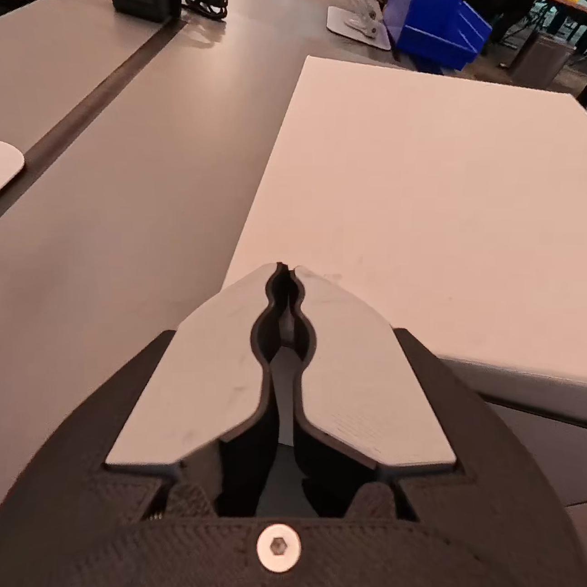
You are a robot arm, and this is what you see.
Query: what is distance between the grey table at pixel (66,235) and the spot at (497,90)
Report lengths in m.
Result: 0.367 m.
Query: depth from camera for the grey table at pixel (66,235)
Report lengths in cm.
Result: 26.7 cm.
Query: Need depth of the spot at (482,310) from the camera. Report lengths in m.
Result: 0.145 m.
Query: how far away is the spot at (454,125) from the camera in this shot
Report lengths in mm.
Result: 257 mm.
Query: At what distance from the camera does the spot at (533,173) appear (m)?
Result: 0.220 m.
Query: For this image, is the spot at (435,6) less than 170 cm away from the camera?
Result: Yes.
